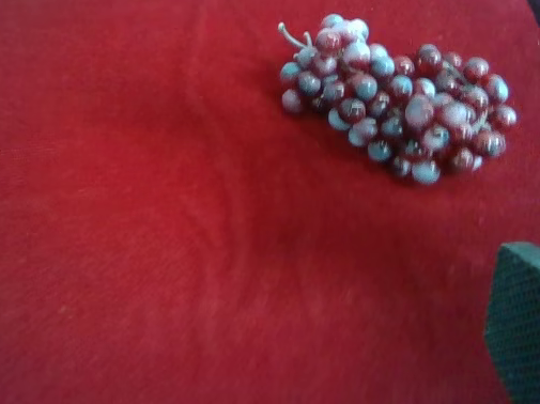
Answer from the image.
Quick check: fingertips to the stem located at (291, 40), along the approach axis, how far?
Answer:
39.0 centimeters
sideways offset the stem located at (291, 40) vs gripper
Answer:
7.0 centimeters to the right
